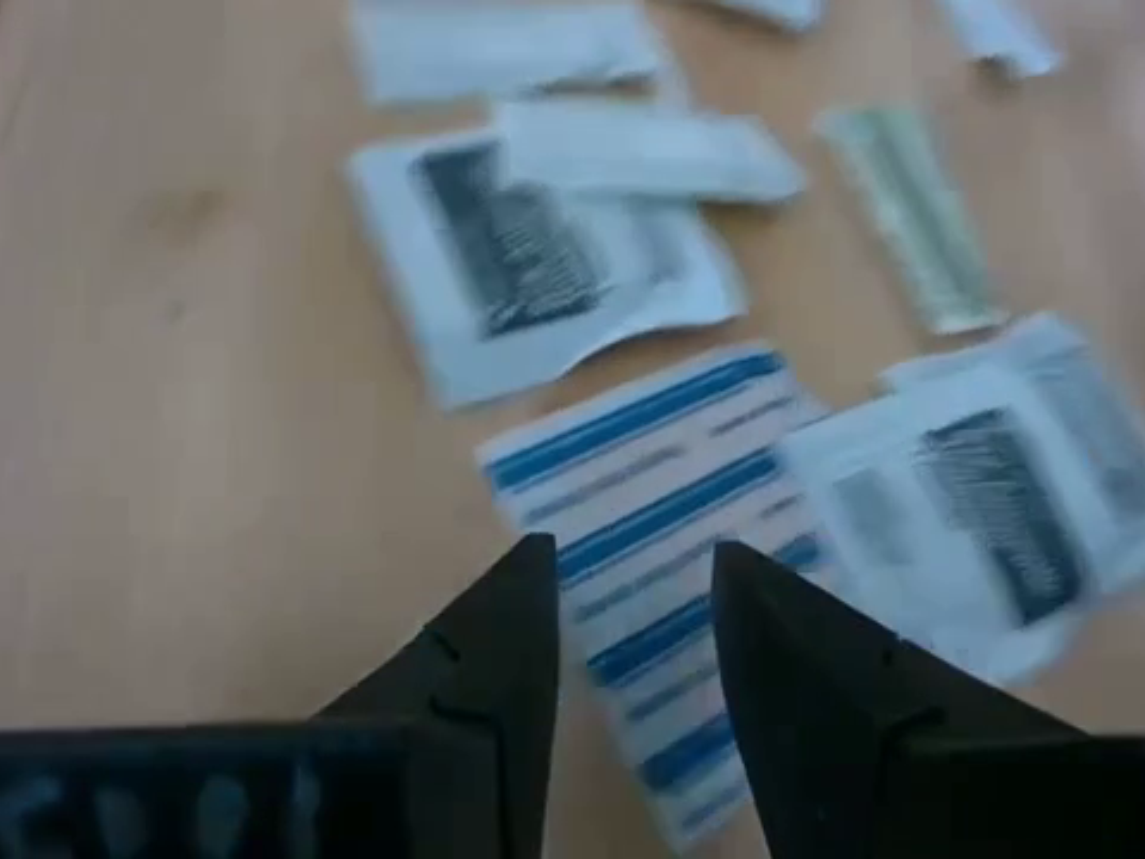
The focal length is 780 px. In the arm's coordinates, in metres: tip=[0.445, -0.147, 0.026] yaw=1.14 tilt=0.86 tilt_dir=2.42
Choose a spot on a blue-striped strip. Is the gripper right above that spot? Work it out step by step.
Blue-striped strip: pixel (645, 487)
Going straight down, the gripper lands at: (617, 591)
Error right in the image ≈ 0.004 m
Error up in the image ≈ 0.017 m
Image right, in the arm's axes = (cos(yaw), sin(yaw)) = (cos(1.14), sin(1.14)) = (0.418, 0.909)
Image up, in the arm's axes = (-sin(yaw), cos(yaw)) = (-0.909, 0.418)
Move = error right * image right + error up * image up = 0.004 * (0.418, 0.909) + 0.017 * (-0.909, 0.418) = (-0.014, 0.011) m
New position = tip + move = (0.445, -0.147) + (-0.014, 0.011) = (0.431, -0.136) m
Length of the move = sqrt((-0.014)^2 + 0.011^2) = 0.018 m
Lined up (within 0.02 m)? 0.018 < 0.02, so yes
